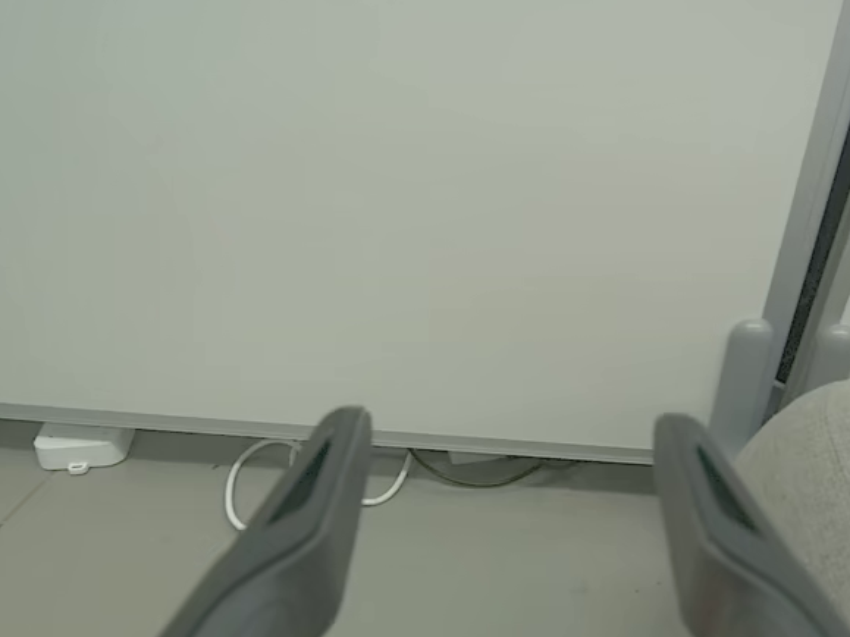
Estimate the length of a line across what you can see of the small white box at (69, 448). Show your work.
Physical size: about 9.8 cm
Endpoints: (34, 446), (126, 452)
Apparent size = sqrt((126 - 34)^2 + (452 - 446)^2) = 92 px
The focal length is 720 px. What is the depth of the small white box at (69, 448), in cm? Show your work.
Depth = focal length * physical size / apparent size = 720 * 9.8 / 92 = 76.7 cm
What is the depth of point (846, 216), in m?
0.609
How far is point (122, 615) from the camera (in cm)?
64.5
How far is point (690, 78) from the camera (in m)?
0.553
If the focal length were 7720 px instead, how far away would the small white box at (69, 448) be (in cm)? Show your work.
Depth = focal length * physical size / apparent size = 7720 * 9.8 / 92 = 822.3 cm
